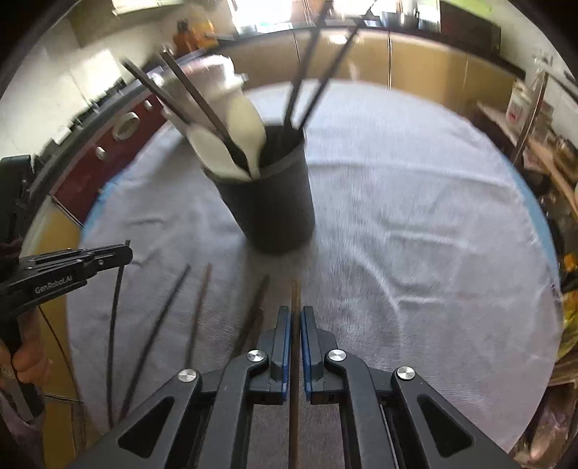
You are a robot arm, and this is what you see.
The image puts the spot at pixel (380, 283) at a depth of 19.1 cm.
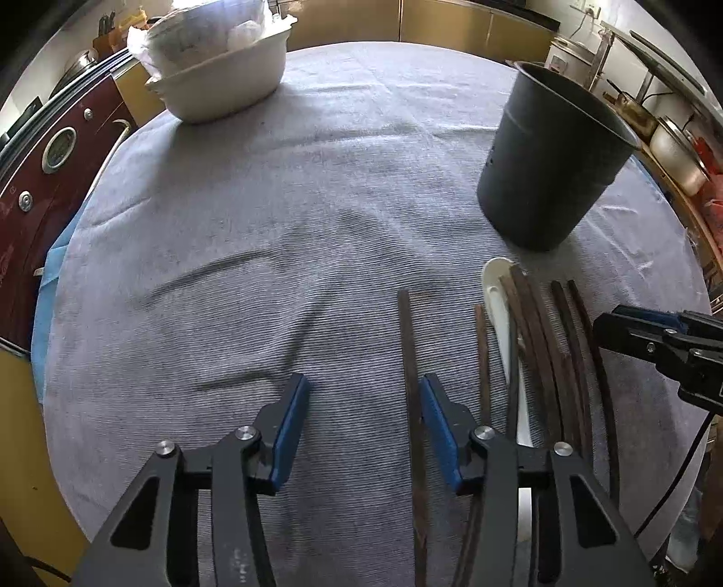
The image puts the spot at pixel (549, 126) at a depth of 7.9 cm.
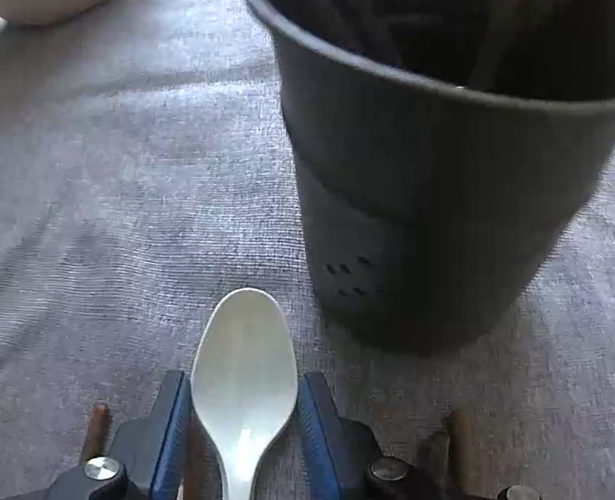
The image puts the spot at pixel (284, 246) at a depth of 15.9 cm.
